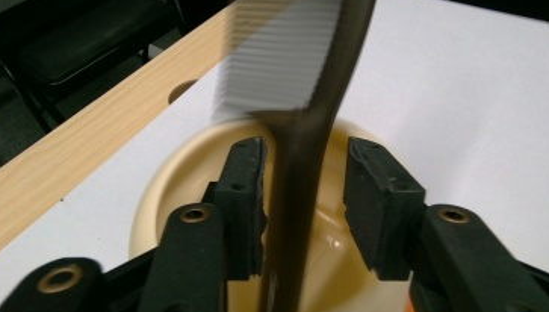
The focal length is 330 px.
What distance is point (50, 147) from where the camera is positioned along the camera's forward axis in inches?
11.82

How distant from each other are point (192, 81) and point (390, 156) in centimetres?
28.7

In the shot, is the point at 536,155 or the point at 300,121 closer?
the point at 300,121

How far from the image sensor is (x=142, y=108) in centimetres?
32.4

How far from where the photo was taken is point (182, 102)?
29.2 cm

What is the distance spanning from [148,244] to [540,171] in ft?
0.834

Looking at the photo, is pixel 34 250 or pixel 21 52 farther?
pixel 21 52

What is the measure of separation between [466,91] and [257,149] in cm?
24.9

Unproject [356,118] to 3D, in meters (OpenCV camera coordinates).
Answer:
(0.066, -0.030, 0.264)

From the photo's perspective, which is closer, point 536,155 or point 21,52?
point 536,155

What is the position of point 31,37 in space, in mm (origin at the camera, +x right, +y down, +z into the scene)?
(-592, -289, 818)

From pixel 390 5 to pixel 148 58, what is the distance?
1147mm

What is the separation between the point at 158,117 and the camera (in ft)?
0.925

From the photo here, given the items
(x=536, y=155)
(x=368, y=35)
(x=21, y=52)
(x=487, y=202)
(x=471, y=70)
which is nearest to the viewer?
(x=487, y=202)

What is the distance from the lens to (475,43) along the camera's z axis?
316 millimetres

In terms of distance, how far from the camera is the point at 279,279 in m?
0.104

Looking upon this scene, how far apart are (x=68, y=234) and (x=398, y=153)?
234 millimetres

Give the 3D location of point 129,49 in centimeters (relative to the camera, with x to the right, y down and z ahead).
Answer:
(-36.7, -27.0, 84.6)

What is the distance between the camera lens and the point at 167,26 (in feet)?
2.963

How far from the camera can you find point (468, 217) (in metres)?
0.071

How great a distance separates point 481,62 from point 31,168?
41.2cm

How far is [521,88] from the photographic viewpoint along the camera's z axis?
0.895ft

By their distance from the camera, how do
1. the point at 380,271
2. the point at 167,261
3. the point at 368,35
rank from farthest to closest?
1. the point at 368,35
2. the point at 380,271
3. the point at 167,261
